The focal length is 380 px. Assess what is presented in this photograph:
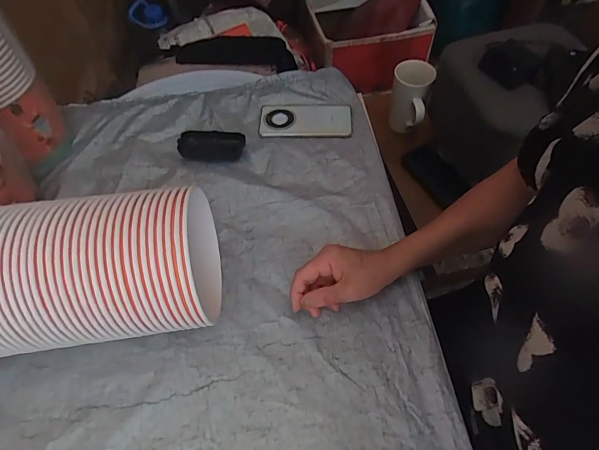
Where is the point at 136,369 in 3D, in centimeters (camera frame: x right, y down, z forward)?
(-19.4, 17.2, 45.6)

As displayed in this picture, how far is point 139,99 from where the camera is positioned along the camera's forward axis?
74.1cm

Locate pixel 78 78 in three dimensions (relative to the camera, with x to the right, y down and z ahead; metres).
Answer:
(-0.722, -0.477, 1.252)

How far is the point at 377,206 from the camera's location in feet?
1.911

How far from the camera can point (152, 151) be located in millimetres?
656

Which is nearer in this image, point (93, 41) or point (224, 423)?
point (224, 423)

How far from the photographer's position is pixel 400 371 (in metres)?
0.454

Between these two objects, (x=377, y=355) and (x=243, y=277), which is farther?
(x=243, y=277)

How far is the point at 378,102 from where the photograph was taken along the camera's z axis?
91.7cm

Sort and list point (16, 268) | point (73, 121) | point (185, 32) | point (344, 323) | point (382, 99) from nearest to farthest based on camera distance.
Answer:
1. point (16, 268)
2. point (344, 323)
3. point (73, 121)
4. point (382, 99)
5. point (185, 32)

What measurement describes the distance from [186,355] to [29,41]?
43.35 inches

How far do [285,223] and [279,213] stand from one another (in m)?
0.020

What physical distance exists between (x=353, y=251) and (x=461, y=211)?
0.487ft

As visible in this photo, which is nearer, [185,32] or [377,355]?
[377,355]

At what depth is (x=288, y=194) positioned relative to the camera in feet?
1.936

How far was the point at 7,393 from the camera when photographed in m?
0.444

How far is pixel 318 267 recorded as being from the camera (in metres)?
0.465

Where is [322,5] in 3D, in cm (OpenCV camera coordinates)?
(9.5, -91.1, 158.9)

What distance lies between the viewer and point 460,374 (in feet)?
1.538

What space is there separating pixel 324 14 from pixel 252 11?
1.816 feet

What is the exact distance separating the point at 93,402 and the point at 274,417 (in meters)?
0.208

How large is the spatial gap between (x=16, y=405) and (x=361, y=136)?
610 mm

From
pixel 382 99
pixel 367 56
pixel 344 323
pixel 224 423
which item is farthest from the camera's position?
pixel 367 56
